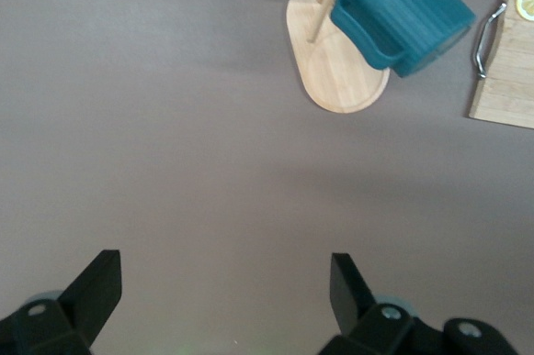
the cup lateral offset (cm; positive means right) ... 12.9
gripper advance to level with the cup (cm) ... 13.1
the cup height off gripper centerline, wrist view (cm; use signs: + is down) ... -15.3
